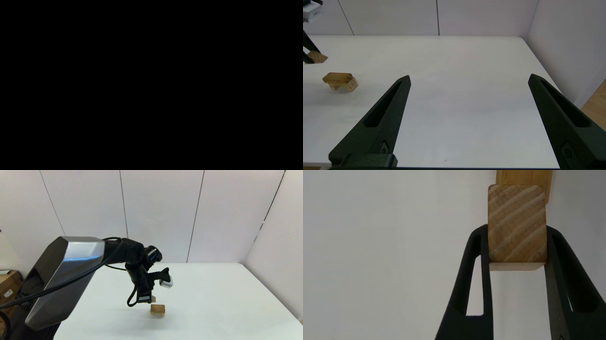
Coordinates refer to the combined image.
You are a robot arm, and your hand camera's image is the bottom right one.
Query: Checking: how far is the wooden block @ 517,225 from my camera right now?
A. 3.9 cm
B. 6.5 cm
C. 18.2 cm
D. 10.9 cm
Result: D. 10.9 cm
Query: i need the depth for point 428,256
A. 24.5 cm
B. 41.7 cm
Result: A. 24.5 cm
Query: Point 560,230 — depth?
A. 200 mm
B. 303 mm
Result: A. 200 mm
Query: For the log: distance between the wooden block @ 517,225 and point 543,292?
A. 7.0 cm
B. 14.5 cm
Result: B. 14.5 cm
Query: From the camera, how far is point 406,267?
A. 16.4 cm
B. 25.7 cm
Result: B. 25.7 cm
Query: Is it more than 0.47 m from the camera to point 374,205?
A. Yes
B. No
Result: B. No
